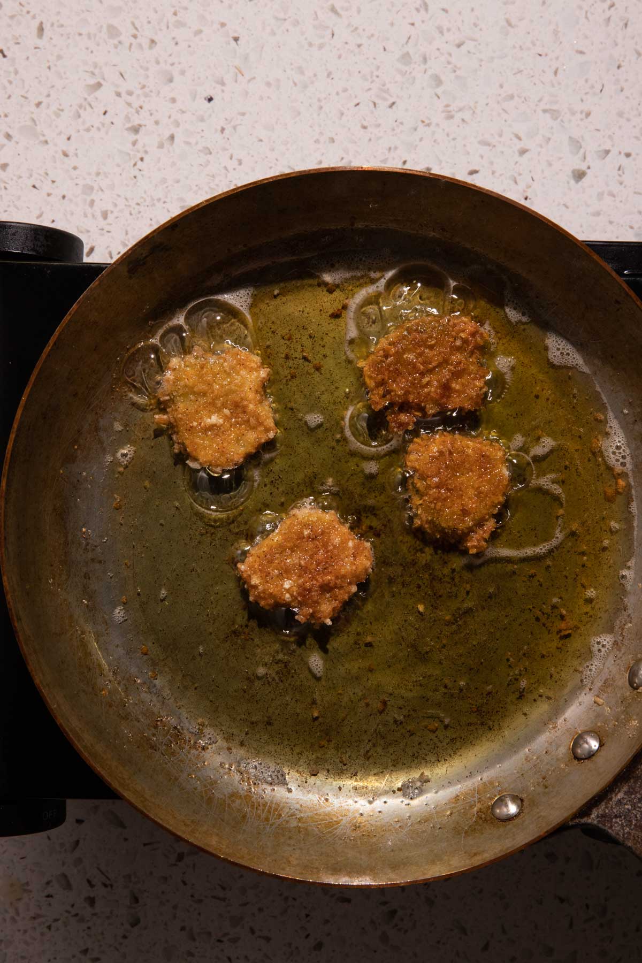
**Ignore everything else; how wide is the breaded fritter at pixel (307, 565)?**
about 52mm

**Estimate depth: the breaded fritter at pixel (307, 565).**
about 321mm

